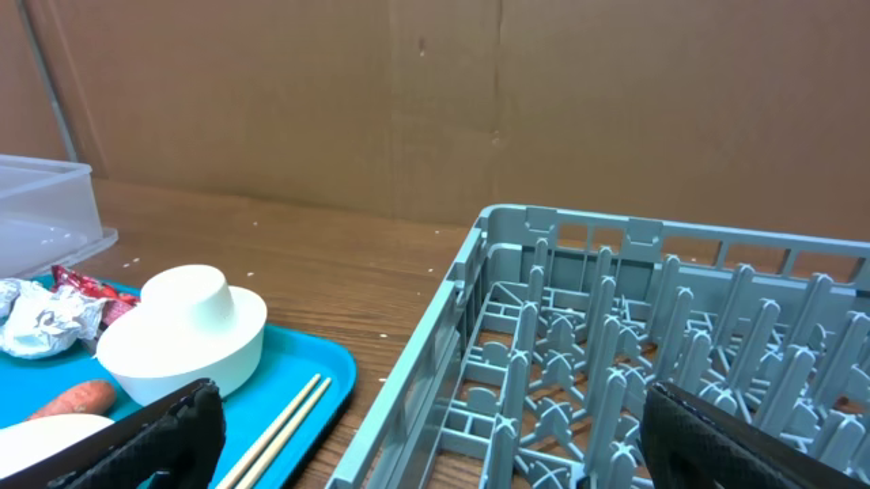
Query: Would pushing the white tissue at 56,318 toward the gripper mean moving it leftward in the camera's view?
(A) yes (B) no
Result: (B)
Query: Drag the white tissue at 56,318 horizontally toward the nearest side edge of the frame. Which of its sides is at the front, right or left?
(A) left (B) right
Result: (A)
